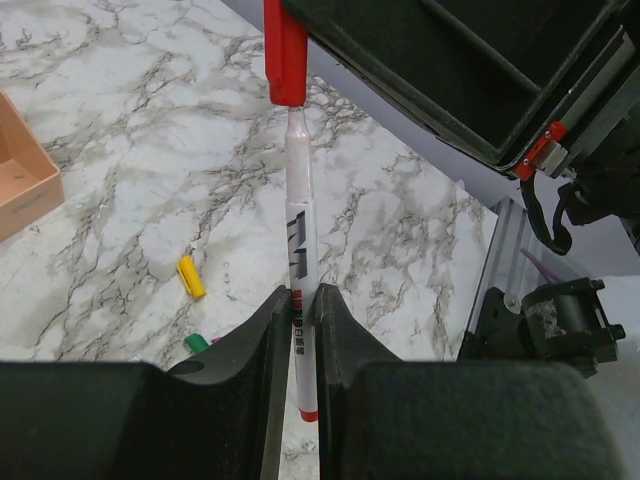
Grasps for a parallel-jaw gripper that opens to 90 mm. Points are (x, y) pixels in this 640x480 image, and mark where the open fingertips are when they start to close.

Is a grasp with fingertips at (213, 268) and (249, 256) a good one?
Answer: No

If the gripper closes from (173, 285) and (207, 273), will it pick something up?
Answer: Yes

